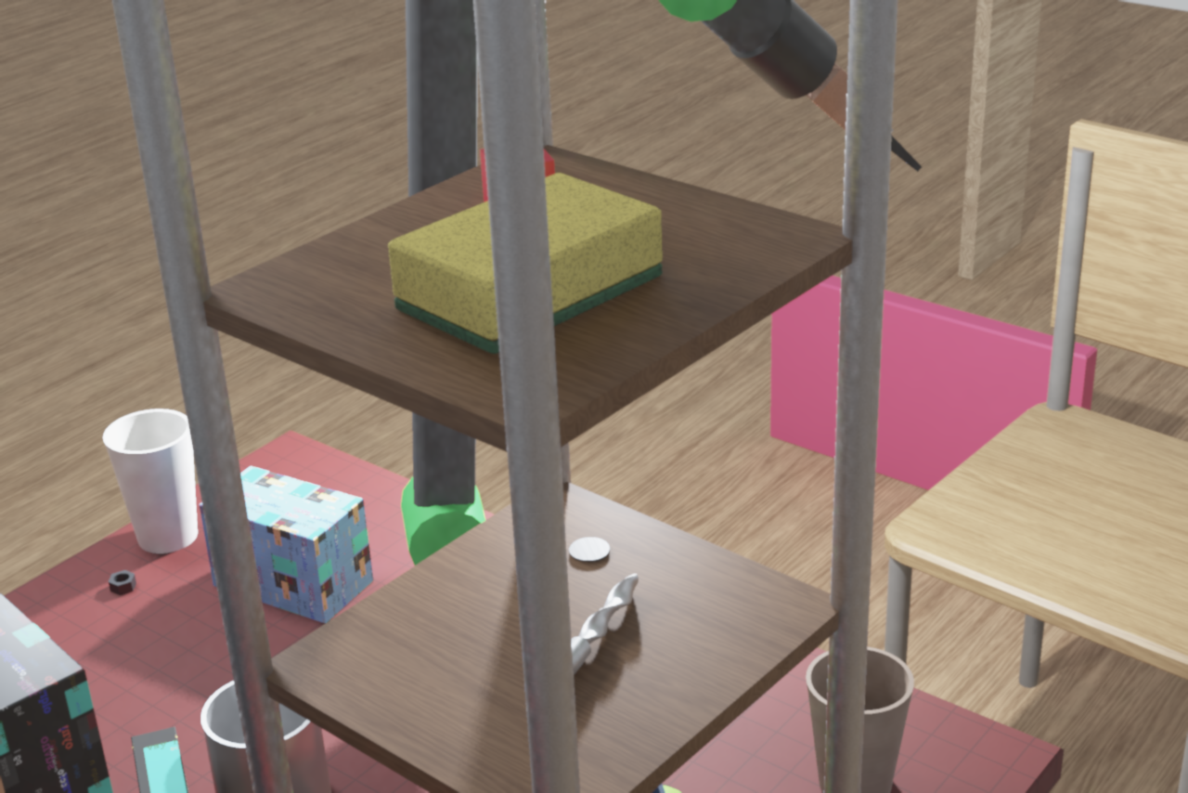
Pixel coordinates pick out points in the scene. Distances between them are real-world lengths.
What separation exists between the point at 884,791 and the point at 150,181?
66.3cm

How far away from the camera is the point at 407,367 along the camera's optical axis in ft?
2.511

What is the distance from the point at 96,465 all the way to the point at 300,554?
191.4 centimetres

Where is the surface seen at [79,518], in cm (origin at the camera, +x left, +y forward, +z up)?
(88.7, 299.9, -21.0)

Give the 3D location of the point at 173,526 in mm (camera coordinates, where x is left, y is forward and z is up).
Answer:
(355, 1469, -110)

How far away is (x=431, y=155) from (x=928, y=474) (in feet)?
6.440

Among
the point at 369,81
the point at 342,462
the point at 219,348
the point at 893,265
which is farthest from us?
the point at 369,81

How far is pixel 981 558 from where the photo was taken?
1.998 metres

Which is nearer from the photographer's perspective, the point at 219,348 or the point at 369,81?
the point at 219,348

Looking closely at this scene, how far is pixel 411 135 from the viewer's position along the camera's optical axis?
113.4 cm

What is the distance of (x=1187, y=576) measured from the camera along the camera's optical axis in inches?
76.86

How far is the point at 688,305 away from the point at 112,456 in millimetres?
771

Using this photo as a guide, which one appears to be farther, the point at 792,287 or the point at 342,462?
the point at 342,462

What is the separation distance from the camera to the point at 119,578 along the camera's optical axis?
144.0 centimetres

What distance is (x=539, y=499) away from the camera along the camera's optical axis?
710 mm

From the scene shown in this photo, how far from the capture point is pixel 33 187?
4.341m

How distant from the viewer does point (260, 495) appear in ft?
4.602
